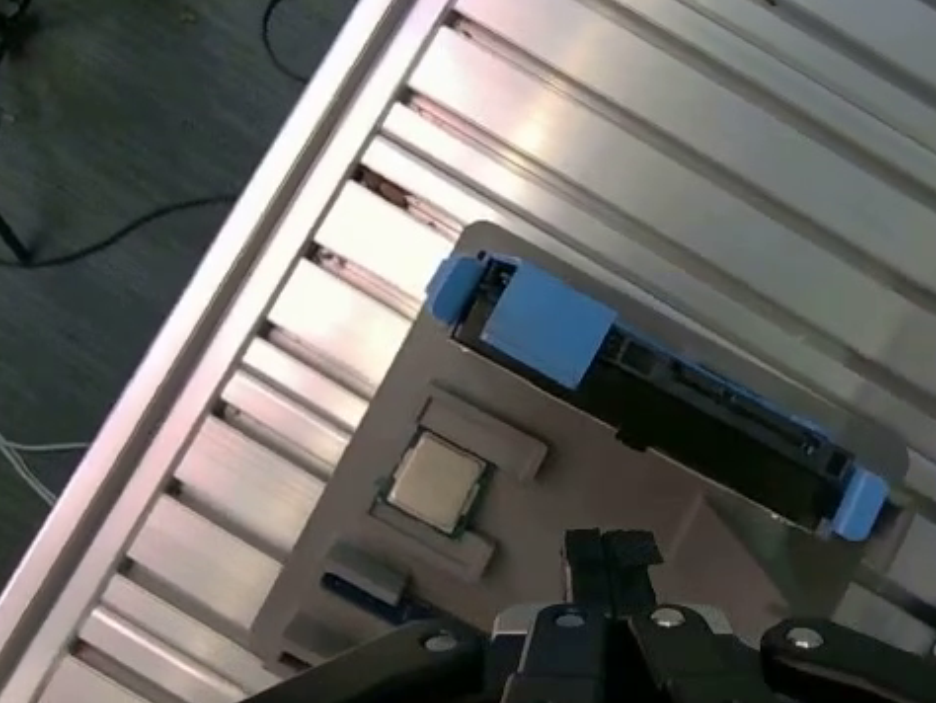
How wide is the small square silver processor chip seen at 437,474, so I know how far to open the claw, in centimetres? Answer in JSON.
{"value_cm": 3.3}

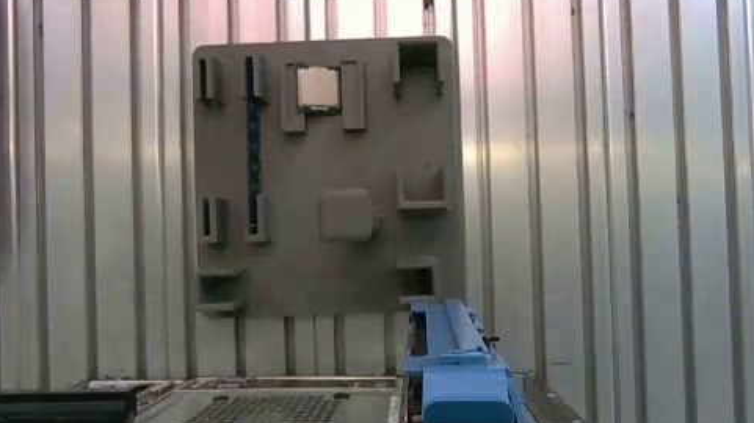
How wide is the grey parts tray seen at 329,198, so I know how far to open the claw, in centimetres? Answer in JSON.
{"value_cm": 20.9}

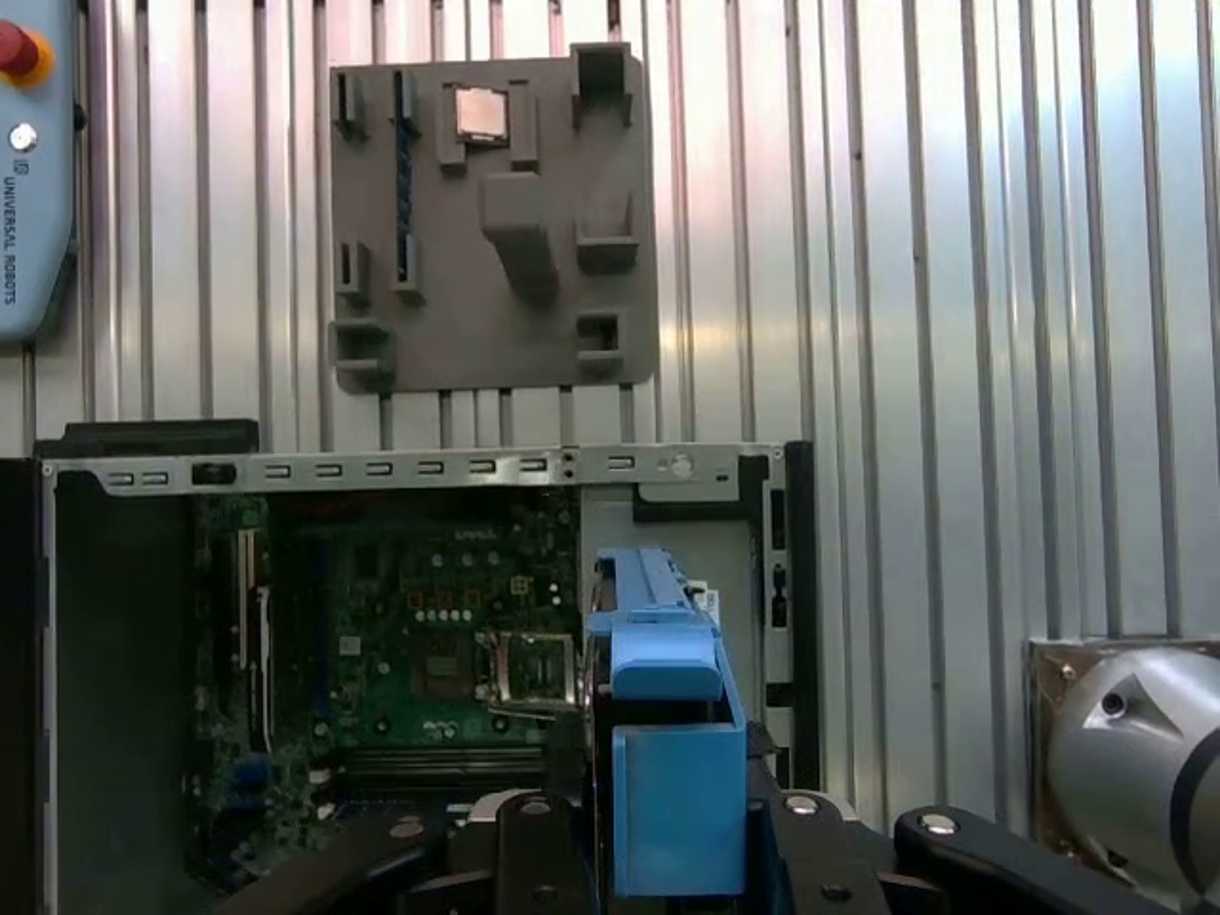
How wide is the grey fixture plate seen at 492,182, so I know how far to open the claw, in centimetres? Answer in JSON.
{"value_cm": 20.8}

